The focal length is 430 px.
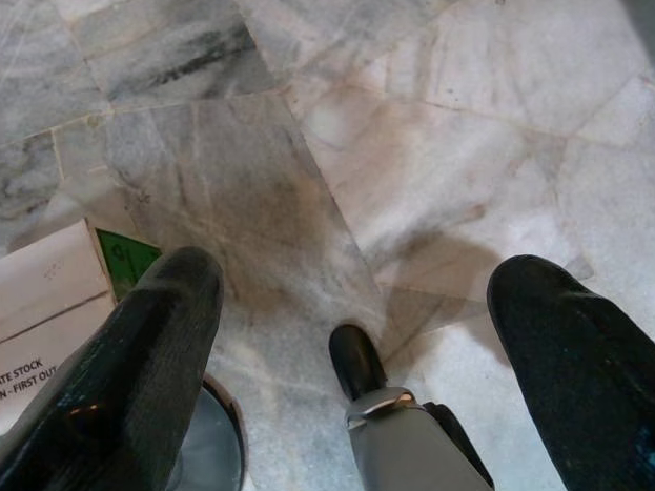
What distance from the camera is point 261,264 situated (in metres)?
0.690

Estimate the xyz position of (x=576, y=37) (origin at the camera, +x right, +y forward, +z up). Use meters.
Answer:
(0.410, 0.696, 0.343)

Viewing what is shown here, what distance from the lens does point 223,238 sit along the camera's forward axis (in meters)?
0.698

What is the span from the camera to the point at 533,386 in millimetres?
85

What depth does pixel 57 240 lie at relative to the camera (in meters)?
0.558

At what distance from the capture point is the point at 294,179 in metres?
0.697

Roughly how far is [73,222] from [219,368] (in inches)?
13.78

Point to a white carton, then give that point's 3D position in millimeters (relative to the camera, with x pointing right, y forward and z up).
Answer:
(41, 307), at (-374, 554, -81)

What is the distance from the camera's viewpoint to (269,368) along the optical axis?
0.676m

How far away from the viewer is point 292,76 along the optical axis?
70.6cm

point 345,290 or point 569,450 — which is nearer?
point 569,450

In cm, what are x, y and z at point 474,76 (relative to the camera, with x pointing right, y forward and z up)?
(24.2, 69.7, 27.8)

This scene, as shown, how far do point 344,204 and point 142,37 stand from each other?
44.9 cm

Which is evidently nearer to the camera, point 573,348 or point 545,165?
point 573,348

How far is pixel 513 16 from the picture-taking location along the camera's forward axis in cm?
70.0

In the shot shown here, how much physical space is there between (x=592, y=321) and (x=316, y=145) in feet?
2.154

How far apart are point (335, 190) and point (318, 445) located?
0.403 meters

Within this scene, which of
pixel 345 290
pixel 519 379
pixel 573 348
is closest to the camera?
pixel 573 348
